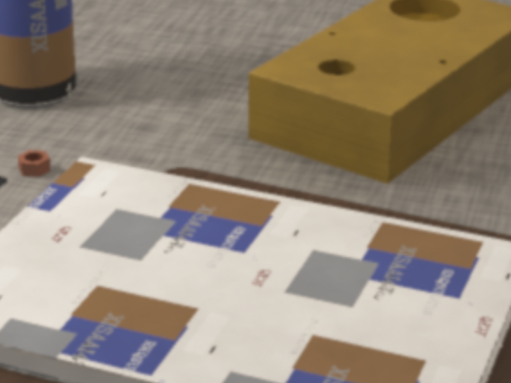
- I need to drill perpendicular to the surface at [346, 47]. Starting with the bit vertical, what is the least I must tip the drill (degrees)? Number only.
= 0
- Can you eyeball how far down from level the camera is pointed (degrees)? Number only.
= 29
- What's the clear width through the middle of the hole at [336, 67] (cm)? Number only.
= 2
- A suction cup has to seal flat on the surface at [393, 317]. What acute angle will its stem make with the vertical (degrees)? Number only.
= 0
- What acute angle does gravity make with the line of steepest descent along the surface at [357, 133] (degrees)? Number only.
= 0
